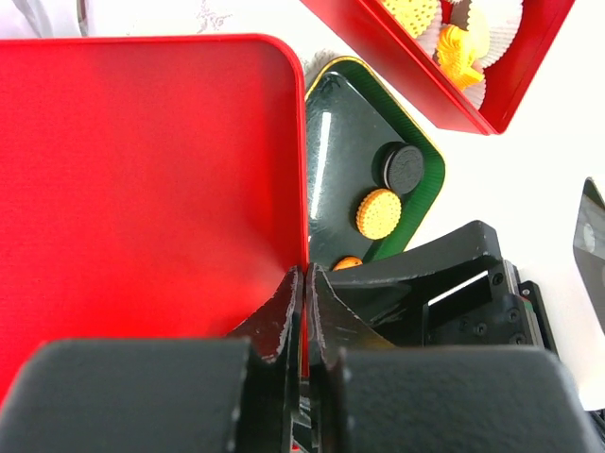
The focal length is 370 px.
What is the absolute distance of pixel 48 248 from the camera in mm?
139

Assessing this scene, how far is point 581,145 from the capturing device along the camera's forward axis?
21.48 inches

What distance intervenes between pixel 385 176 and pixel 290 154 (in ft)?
0.74

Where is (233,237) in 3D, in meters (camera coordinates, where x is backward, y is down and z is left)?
(-0.137, 0.004, 0.028)

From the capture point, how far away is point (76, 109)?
4.61 inches

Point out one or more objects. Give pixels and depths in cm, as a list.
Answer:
- dark cookie (402, 169): 33.9 cm

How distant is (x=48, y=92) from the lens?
0.377 ft

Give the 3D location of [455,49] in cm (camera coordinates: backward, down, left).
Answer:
(-30.0, -14.6, -12.0)

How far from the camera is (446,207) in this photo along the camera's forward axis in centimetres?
42.0

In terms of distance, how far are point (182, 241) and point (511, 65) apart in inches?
13.51

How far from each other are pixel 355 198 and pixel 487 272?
0.614 ft

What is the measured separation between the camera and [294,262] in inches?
5.55

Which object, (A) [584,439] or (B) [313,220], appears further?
(B) [313,220]

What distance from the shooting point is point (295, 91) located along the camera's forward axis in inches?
4.48

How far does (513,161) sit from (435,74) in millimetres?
259

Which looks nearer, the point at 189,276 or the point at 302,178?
the point at 302,178

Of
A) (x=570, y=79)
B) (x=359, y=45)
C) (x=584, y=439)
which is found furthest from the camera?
(x=570, y=79)

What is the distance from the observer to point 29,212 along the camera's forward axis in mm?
133
